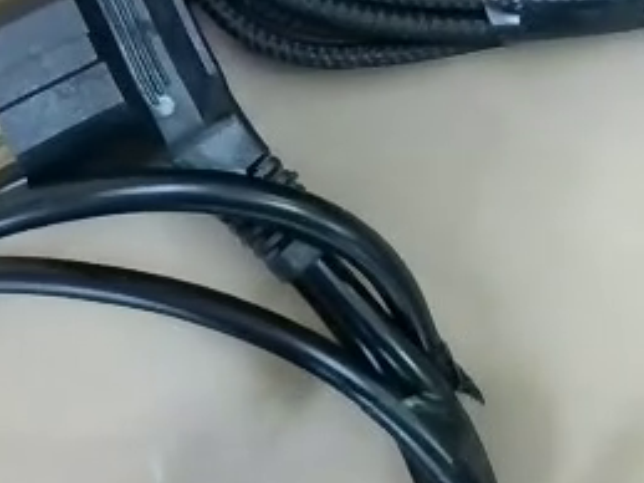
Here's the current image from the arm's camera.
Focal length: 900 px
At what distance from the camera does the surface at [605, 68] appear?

5.8 in

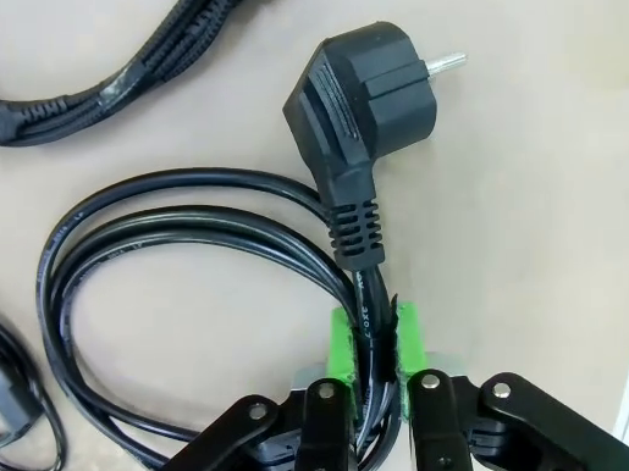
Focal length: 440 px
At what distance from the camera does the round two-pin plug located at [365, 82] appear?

4.3 in

